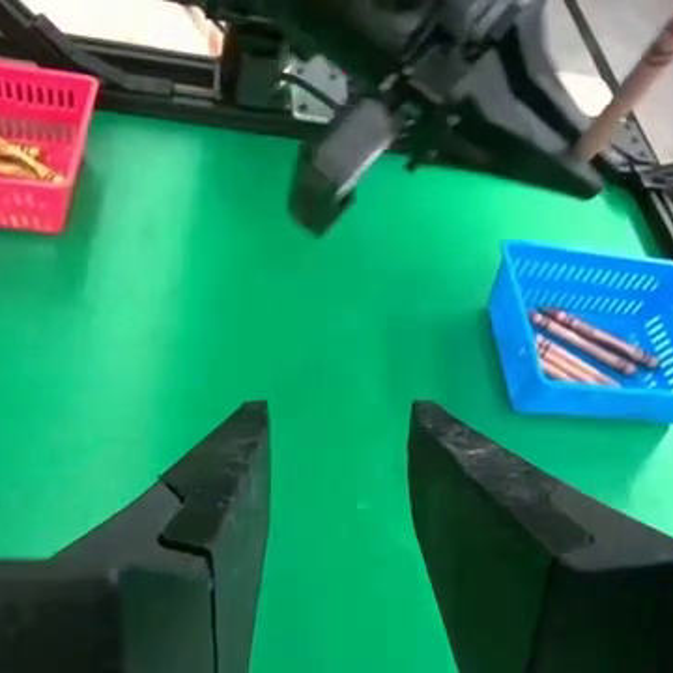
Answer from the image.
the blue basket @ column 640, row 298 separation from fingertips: 42cm.
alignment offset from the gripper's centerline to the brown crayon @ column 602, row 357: Right 21cm, down 11cm.
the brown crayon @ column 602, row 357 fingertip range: 38cm.
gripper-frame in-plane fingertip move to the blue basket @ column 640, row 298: Right 25cm, down 8cm.
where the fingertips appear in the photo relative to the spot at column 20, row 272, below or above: Below.
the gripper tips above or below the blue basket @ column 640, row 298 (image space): Below.
